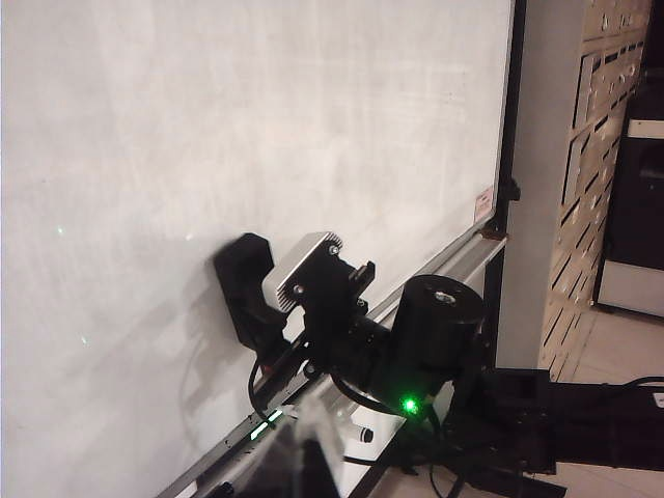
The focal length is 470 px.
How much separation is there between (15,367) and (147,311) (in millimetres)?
97

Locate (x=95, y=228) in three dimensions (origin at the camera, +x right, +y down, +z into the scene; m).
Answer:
(-0.172, -0.015, 0.333)

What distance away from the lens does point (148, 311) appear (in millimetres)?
384

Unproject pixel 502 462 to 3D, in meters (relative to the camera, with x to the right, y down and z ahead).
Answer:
(0.124, 0.163, 0.363)

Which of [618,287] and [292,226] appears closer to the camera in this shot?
[292,226]

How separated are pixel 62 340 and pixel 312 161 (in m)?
0.284

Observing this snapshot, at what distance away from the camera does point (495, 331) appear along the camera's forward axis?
1201 millimetres

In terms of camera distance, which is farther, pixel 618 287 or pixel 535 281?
pixel 618 287

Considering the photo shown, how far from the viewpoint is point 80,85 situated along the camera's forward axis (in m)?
0.302

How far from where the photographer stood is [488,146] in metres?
0.922

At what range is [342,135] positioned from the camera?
20.95 inches

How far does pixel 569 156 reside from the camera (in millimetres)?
1023

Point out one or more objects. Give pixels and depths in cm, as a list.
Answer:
- grey aluminium tray rail (457,259): 87.4 cm

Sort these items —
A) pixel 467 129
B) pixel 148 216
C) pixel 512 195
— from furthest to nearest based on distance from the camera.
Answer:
pixel 512 195
pixel 467 129
pixel 148 216

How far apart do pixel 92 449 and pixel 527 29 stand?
0.985m

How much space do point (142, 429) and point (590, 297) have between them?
2.012 meters

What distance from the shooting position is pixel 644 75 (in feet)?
6.125

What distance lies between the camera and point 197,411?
454 millimetres
